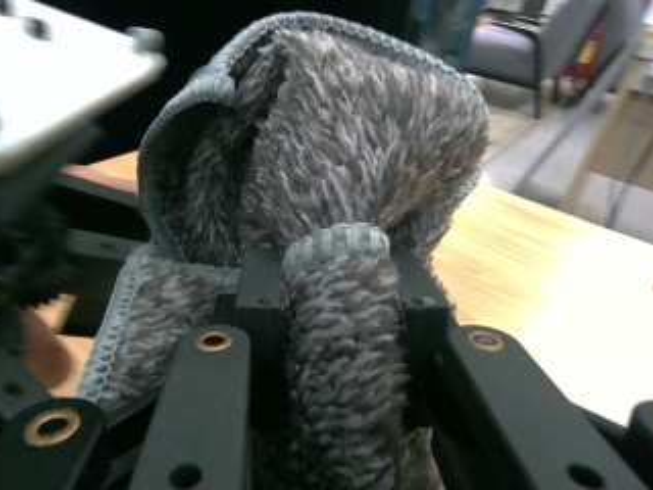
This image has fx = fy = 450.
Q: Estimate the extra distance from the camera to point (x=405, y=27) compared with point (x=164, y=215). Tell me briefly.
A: Point (x=405, y=27) is 124.6 centimetres farther back.
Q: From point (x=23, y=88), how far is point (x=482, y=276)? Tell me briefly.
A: About 38.6 centimetres, straight-line.
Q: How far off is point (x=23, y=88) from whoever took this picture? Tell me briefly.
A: Maybe 6.7 centimetres.
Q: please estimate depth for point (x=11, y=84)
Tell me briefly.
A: Estimated at 6.5 centimetres.
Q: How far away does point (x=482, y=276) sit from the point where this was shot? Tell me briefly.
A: Maybe 40.1 centimetres.
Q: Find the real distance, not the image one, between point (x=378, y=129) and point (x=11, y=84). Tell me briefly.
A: Looks like 6.3 centimetres.
